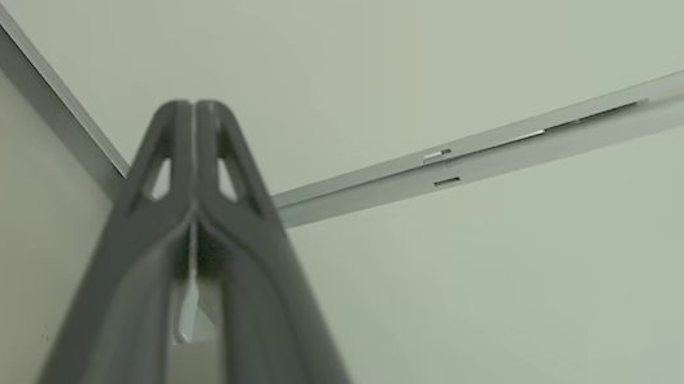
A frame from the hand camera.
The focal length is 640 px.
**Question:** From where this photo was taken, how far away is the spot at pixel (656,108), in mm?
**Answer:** 897mm

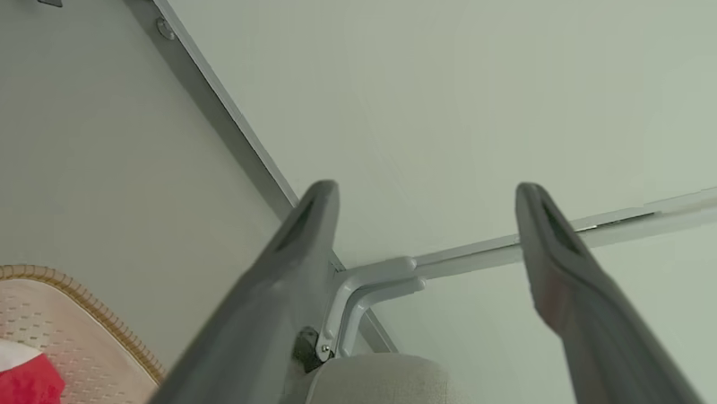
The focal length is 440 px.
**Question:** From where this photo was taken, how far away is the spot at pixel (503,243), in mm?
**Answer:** 876mm

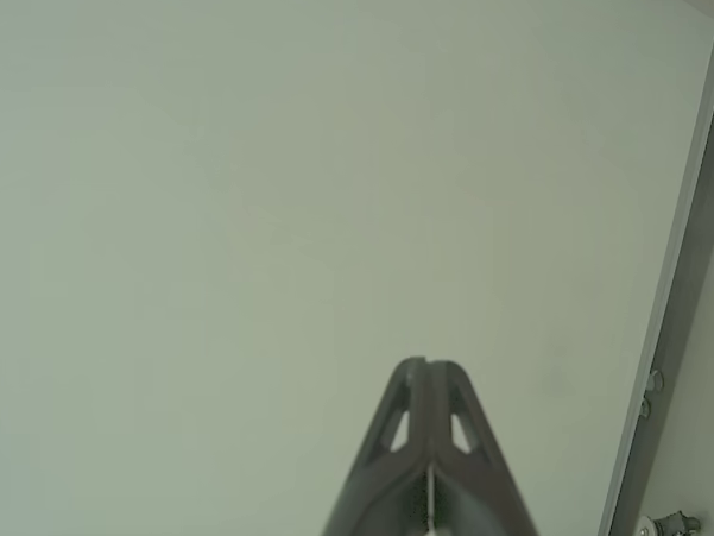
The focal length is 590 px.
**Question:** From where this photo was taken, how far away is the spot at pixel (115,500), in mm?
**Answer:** 916mm

